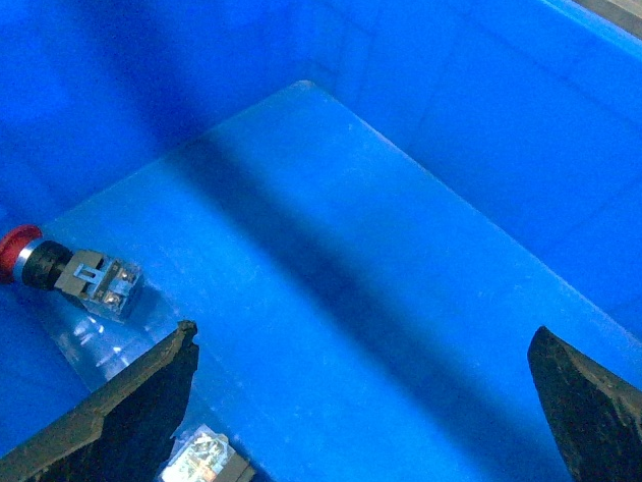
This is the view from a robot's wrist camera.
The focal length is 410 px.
As for the red button at (65, 270) and the point at (191, 260), the farther away is the point at (191, 260).
A string stretched from the point at (562, 84) to the red button at (65, 270) would measure 31.9cm.
In terms of distance to the camera, between the point at (259, 288) and the point at (387, 437) the larger belongs to the point at (259, 288).
The point at (345, 410) sits 25.8cm from the camera.
From the viewpoint of this photo, the point at (562, 84) is 23.6cm away.
